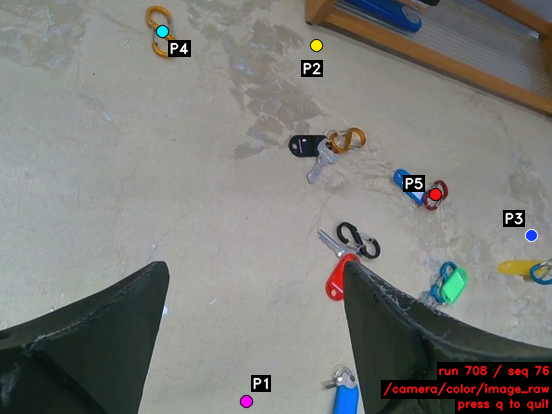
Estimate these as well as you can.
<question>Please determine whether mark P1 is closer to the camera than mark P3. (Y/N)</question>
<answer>Y.</answer>
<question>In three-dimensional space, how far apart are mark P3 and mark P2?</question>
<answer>Approx. 38.0 centimeters.</answer>
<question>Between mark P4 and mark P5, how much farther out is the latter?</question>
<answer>Approx. 9.1 centimeters.</answer>
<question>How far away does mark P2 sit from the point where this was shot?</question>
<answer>Approx. 40.4 centimeters.</answer>
